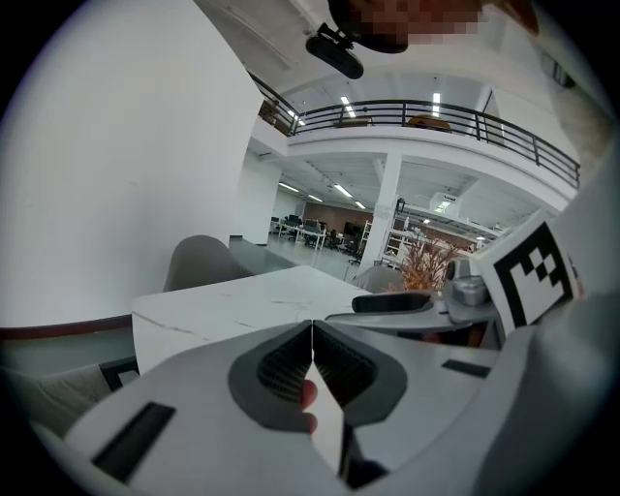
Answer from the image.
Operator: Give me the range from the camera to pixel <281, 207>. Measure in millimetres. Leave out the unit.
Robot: 4924
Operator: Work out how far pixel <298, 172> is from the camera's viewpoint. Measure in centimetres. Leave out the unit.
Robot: 434.7
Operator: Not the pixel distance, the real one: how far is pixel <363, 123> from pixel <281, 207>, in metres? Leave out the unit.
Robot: 3.525
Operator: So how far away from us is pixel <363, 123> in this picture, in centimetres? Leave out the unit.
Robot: 225.2
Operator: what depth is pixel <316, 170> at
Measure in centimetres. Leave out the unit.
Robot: 378.9
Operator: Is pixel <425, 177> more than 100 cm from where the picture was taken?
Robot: Yes.
